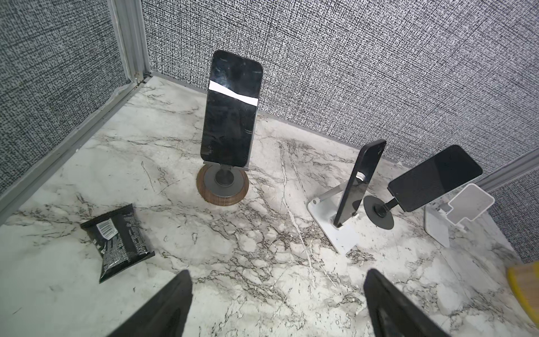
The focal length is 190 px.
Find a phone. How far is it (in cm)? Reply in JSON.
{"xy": [234, 86], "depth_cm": 26.9}
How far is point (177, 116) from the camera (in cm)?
40.6
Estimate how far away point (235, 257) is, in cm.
28.6
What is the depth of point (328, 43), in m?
0.45
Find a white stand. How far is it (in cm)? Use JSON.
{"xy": [322, 207], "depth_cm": 39.3}
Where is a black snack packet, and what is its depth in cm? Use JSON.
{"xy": [113, 230], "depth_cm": 23.2}
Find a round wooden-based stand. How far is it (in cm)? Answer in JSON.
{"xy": [205, 176], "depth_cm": 33.4}
